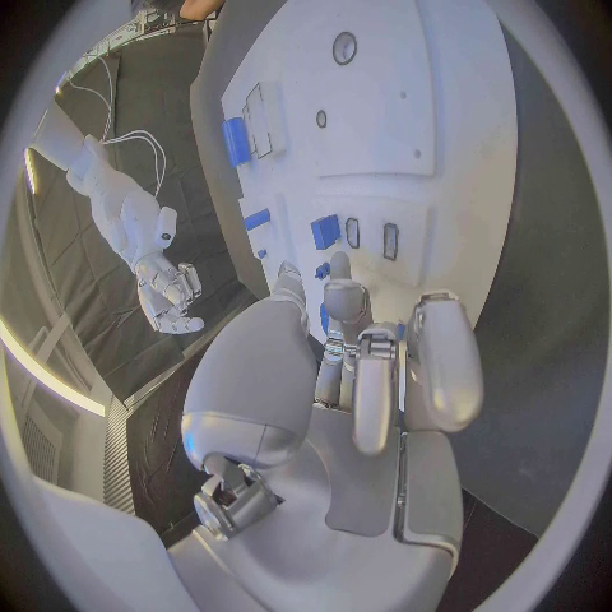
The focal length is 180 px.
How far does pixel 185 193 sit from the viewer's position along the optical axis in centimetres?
78.0

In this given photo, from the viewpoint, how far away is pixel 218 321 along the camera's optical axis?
131.4cm

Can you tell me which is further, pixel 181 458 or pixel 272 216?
pixel 181 458

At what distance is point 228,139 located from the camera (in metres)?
0.195

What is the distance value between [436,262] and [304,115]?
0.498 ft

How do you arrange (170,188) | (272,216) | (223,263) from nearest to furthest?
1. (272,216)
2. (170,188)
3. (223,263)

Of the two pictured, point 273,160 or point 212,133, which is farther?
point 212,133

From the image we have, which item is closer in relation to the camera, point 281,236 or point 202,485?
point 281,236

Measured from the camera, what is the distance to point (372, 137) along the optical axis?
0.092 metres

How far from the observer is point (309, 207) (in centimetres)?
18.4

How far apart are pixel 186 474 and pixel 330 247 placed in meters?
1.048

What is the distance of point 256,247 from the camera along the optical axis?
336 millimetres

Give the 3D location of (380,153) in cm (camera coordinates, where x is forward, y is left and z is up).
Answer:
(9.4, -4.9, 8.4)

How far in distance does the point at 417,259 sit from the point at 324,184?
0.334 feet

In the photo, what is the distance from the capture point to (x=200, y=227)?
942 millimetres

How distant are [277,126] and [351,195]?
0.108 metres

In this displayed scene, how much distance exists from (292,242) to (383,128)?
0.579ft

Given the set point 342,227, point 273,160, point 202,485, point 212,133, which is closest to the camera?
point 342,227

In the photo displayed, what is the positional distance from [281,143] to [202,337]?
1.361 meters

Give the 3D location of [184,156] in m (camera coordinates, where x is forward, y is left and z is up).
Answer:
(0.686, 0.700, 0.684)

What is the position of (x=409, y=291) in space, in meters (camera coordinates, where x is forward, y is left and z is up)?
(0.133, -0.086, 0.011)

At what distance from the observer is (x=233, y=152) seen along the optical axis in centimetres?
20.5

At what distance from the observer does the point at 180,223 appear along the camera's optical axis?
2.722ft
